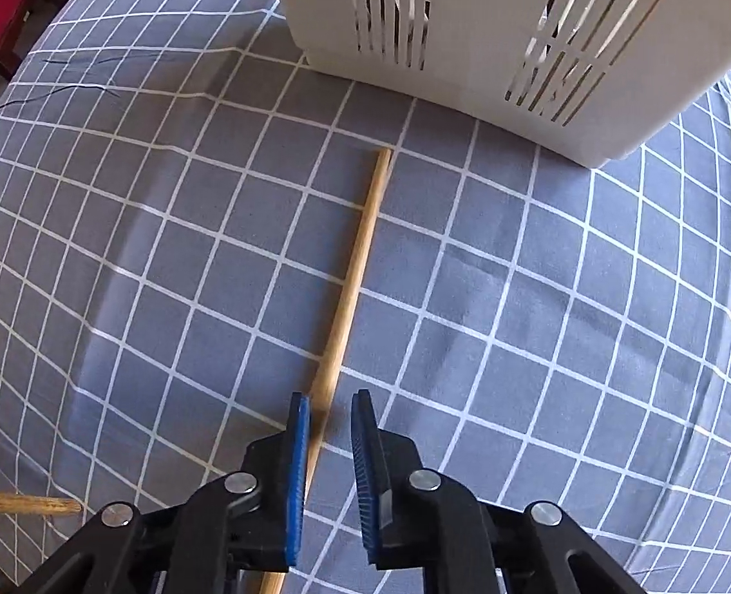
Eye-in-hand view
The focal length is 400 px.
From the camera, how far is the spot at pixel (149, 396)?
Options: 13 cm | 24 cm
13 cm
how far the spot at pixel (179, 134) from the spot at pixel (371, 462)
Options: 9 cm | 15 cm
15 cm
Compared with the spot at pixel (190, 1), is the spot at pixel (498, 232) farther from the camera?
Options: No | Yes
No
